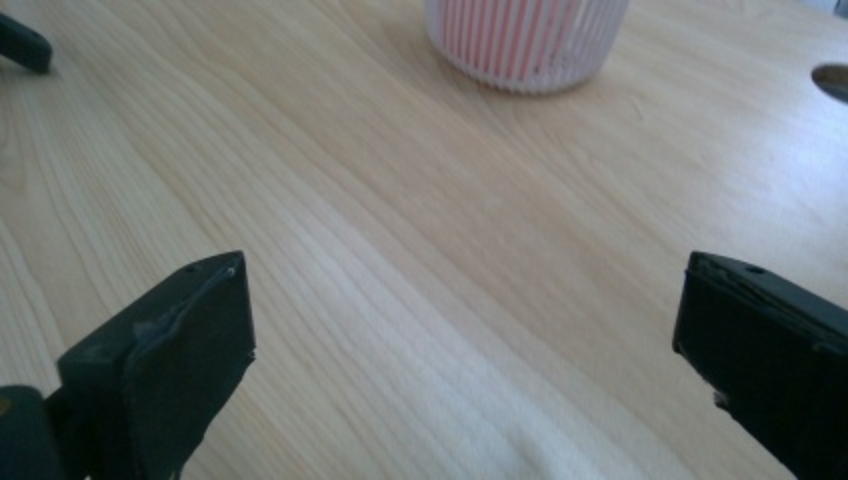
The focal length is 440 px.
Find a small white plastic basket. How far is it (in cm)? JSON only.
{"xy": [529, 45], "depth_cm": 22.8}
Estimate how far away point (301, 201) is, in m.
0.214
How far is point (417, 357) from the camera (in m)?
0.169
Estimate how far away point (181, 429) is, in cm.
6.4
